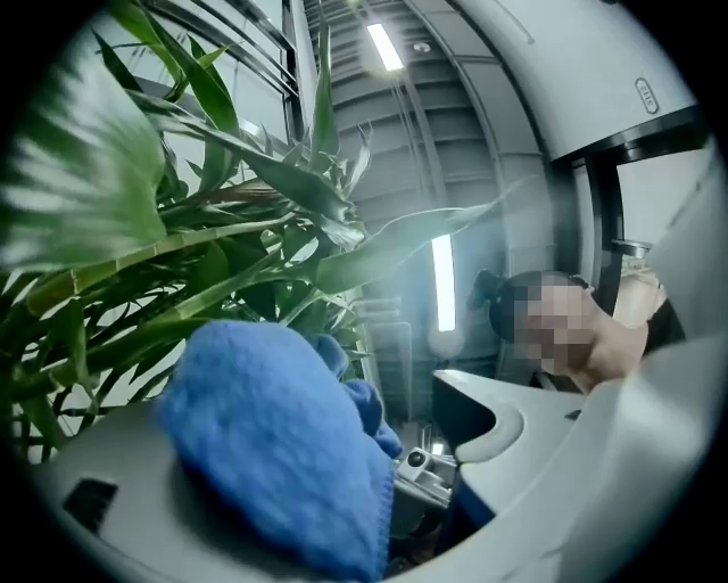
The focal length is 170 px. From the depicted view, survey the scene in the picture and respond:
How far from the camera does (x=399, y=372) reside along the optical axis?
8.581ft

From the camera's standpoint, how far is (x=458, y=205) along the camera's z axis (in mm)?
1784

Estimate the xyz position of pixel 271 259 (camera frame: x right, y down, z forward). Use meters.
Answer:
(-0.113, -0.039, 0.193)

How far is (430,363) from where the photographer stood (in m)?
2.473

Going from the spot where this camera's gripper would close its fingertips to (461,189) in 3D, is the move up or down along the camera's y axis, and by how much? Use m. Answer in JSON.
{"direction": "up", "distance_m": 1.258}

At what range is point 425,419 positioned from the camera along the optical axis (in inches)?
111.55

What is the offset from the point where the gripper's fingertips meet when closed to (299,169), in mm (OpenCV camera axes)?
(-59, -149, 4)

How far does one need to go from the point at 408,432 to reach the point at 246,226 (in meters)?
3.873

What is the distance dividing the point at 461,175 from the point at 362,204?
4.161ft

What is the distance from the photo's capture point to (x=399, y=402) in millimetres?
2802

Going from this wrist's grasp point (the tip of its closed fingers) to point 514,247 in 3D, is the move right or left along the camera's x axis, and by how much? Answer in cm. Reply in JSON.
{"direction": "right", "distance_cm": 155.1}

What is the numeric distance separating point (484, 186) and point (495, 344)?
7.155 feet

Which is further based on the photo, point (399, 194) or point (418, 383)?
point (418, 383)

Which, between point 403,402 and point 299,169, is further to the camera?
point 403,402

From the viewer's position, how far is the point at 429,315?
7.447 ft

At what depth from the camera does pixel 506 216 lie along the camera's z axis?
4.499ft

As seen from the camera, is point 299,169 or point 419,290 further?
point 419,290

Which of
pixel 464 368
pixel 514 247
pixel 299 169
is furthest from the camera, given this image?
pixel 464 368

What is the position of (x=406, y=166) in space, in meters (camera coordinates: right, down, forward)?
(0.511, -1.499, 1.788)

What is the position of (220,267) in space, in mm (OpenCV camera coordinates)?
(-158, -26, 155)

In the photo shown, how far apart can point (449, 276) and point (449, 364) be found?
1.518 m

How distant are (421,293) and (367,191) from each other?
1477 millimetres

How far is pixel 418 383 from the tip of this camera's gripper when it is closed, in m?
3.070

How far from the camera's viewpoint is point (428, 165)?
1.726 m

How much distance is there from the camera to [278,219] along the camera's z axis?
179mm

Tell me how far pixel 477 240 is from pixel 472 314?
3.236ft

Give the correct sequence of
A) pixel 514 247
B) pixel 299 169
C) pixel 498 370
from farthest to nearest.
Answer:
pixel 498 370
pixel 514 247
pixel 299 169
